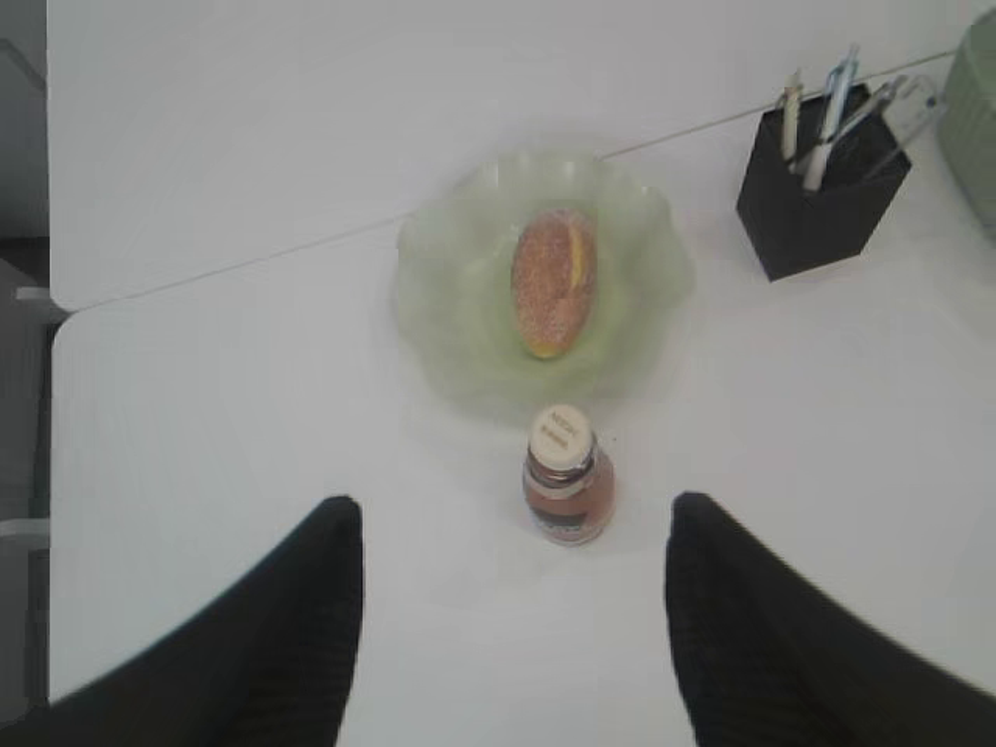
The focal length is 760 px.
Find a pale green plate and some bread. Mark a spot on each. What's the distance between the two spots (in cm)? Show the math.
Pale green plate: pixel (444, 279), depth ≈ 59.5 cm
Bread: pixel (553, 284), depth ≈ 53.9 cm
Difference across the image ≈ 8.1 cm
Depth difference = 59.5 − 53.9 = 5.6 cm
Total distance = √(difference across the image² + depth difference²) = √(8.1² + 5.6²) = 9.8 cm
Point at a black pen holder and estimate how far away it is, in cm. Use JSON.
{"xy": [817, 204], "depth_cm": 49.2}
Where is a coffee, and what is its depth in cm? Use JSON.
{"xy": [568, 481], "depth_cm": 41.3}
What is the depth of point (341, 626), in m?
0.11
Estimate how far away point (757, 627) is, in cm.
8.3
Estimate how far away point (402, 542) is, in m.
0.54
